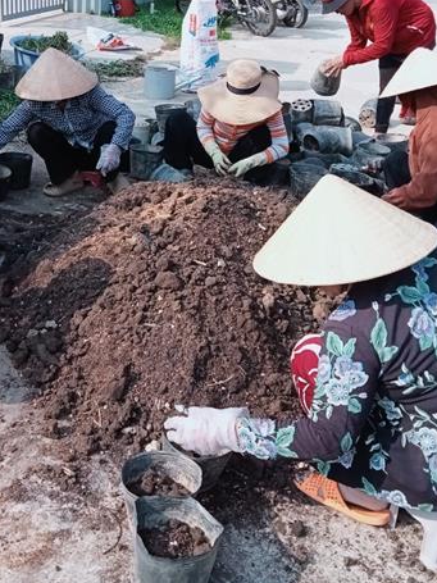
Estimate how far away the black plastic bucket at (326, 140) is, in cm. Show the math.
Edges: (301, 138), (353, 142)
Physical span ≈ 37.5 cm
Apparent span = √((353 − 301)² + (142 − 138)²) = 52 px
Focal length ≈ 740 px
Distance = focal length × physical span / apparent span = 740 × 37.5 / 52 = 533.7 cm
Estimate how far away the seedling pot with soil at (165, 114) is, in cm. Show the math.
Edges: (157, 130), (184, 103)
Physical span ≈ 27.3 cm
Apparent span = √((184 − 157)² + (130 − 103)²) = 38 px
Distance = focal length × physical span / apparent span = 740 × 27.3 / 38 = 531.6 cm
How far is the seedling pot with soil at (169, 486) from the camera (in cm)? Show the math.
Edges: (123, 501), (199, 466)
Physical span ≈ 25.9 cm
Apparent span = √((199 − 123)² + (501 − 466)²) = 84 px
Distance = focal length × physical span / apparent span = 740 × 25.9 / 84 = 228.2 cm
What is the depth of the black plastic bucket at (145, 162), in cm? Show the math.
Edges: (145, 144), (145, 180)
Physical span ≈ 23.2 cm
Apparent span = 180 − 144 = 36 px
Distance = focal length × physical span / apparent span = 740 × 23.2 / 36 = 476.9 cm
